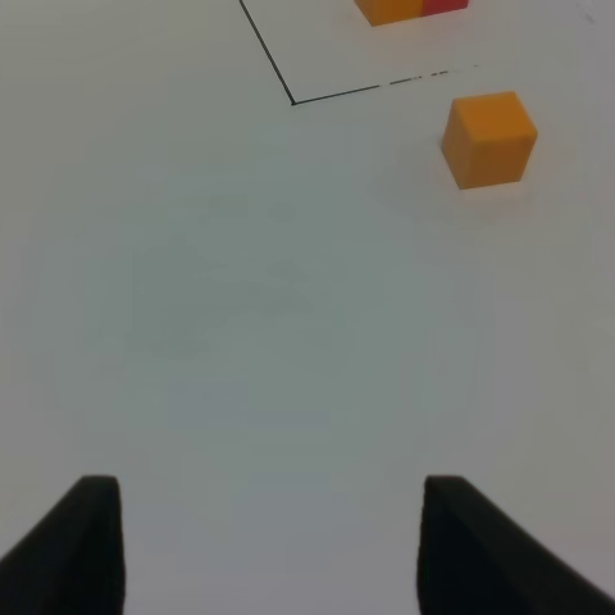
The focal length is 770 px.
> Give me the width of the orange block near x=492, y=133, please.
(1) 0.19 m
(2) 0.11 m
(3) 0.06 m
(3) 0.06 m
